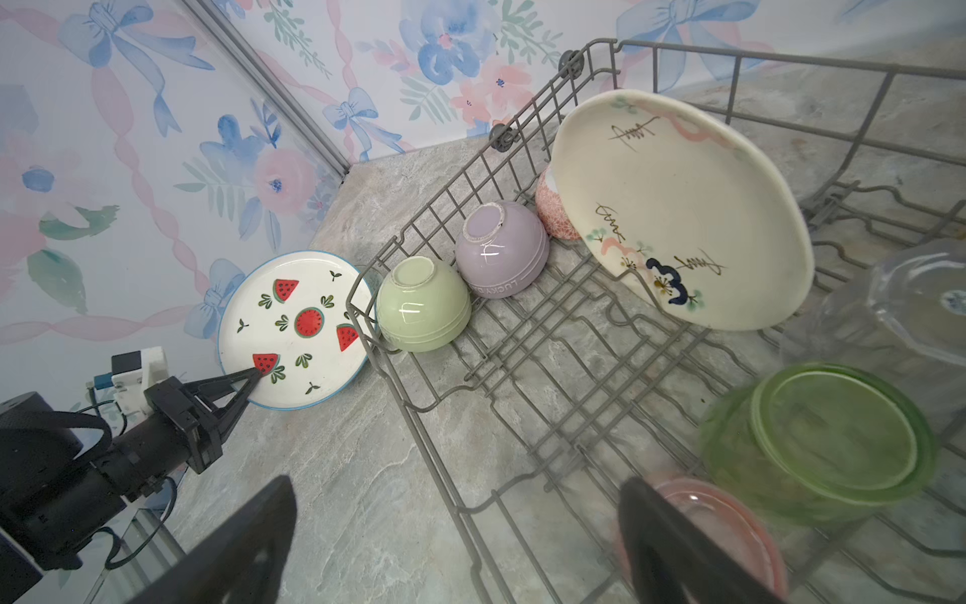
Can I get the width of the green bowl at (424, 294)? Give it in cm. Tell me briefly.
Probably around 10.2 centimeters.
nearer the camera? the cream plate at (682, 208) or the pink bowl at (551, 212)
Answer in a sentence.
The cream plate is closer.
Any idea how far the cream plate at (682, 208) is from the green bowl at (424, 294)? Give it in cm. Tell me briefly.
Around 23.5 centimeters.
What distance is the green bowl at (424, 294) from the camera at? Give it in cm. Tell me briefly.
Maybe 36.0 centimeters.
